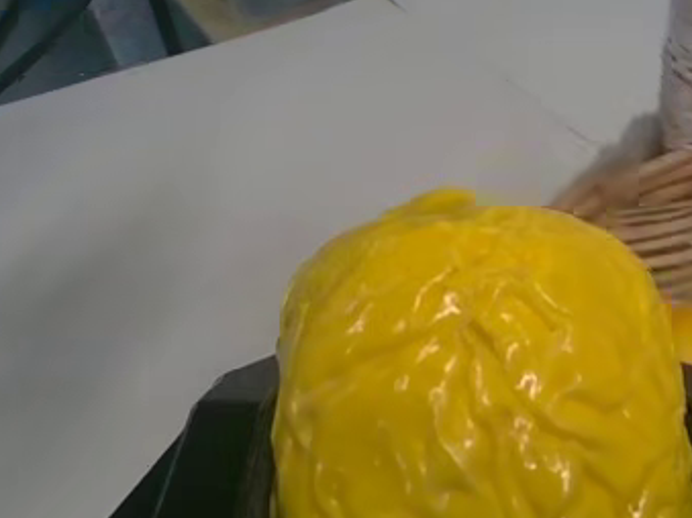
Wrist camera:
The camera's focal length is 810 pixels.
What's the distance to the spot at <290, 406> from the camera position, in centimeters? 7.3 centimeters
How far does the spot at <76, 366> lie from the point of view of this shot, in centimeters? 36.5 centimeters
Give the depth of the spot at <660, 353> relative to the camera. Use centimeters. 7.4 centimeters
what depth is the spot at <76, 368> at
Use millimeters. 363 millimeters
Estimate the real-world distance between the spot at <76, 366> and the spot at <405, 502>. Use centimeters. 32.8 centimeters
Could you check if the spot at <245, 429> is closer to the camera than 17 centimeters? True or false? true
